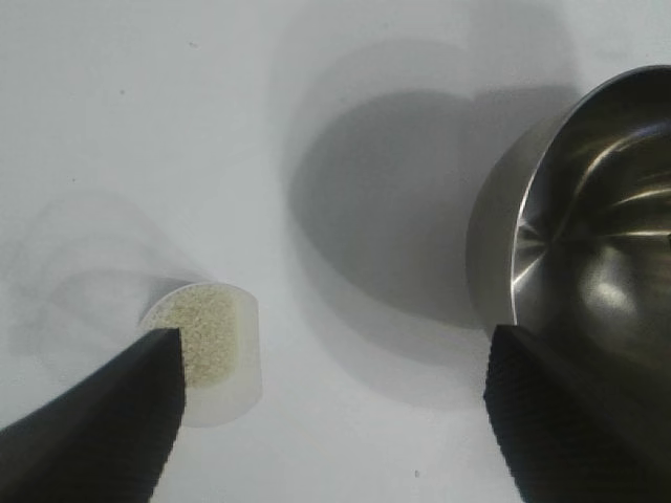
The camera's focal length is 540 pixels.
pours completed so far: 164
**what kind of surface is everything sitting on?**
things are sitting on a plain white surface with a few small specks on it.

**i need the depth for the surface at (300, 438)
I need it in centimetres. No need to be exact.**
Roughly 37 cm.

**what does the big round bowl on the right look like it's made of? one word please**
metal

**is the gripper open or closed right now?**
it's open

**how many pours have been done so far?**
164 pours have been completed so far.

